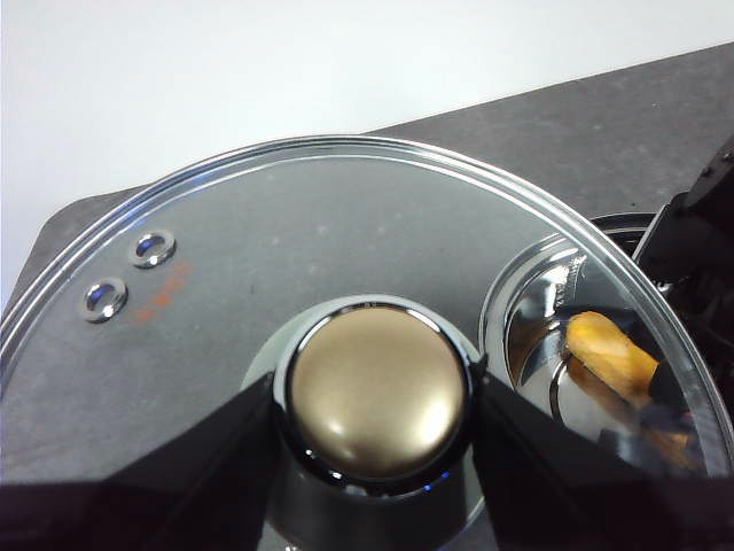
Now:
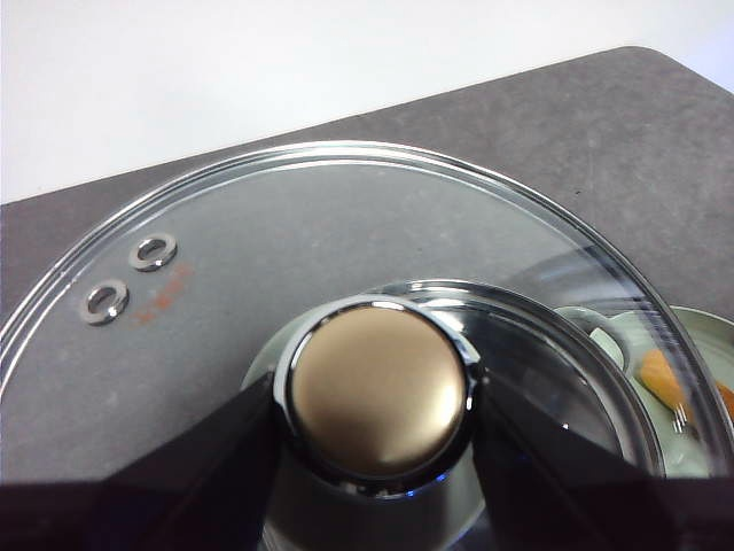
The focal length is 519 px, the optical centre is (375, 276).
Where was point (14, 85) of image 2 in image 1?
[291, 53]
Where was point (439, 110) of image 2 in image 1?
[664, 74]
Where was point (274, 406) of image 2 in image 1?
on the gripper
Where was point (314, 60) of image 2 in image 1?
[538, 25]
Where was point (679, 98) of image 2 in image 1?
out of view
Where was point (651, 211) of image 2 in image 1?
out of view
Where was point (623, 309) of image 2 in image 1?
out of view
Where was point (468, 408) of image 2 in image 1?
moved
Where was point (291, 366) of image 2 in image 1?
moved
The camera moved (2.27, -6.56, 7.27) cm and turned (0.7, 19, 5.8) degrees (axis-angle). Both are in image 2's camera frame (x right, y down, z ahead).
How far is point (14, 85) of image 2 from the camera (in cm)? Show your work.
In image 1: (291, 53)
Lens distortion: small
Without the rotation = (291, 53) rotated by (-0.7, -19, -5.8) degrees = (72, 53)
Shift in x = 72 − 14 = 58 px
Pixels from centre = 72 − 375 = -303 px
Depth = (focal length × move right − pixels from centre × move ahead) ÷ shift = (519 × 2.27 − (-303) × 7.27) ÷ 58 = (1178.13 − (-2202.81)) ÷ 58 = 3380.94 ÷ 58 = 58.3 cm
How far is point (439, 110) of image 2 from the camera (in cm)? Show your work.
In image 1: (664, 74)
Lens distortion: small
Without the rotation = (664, 74) rotated by (-0.7, -19, -5.8) degrees = (449, 86)
Shift in y = 86 − 110 = -24 px
Pixels from centre = 86 − 276 = -190 px
Depth = (focal length × move down − pixels from centre × move ahead) ÷ shift = (519 × (-6.56) − (-190) × 7.27) ÷ (-24) = (-3404.64 − (-1381.3)) ÷ (-24) = -2023.34 ÷ (-24) = 84.3 cm
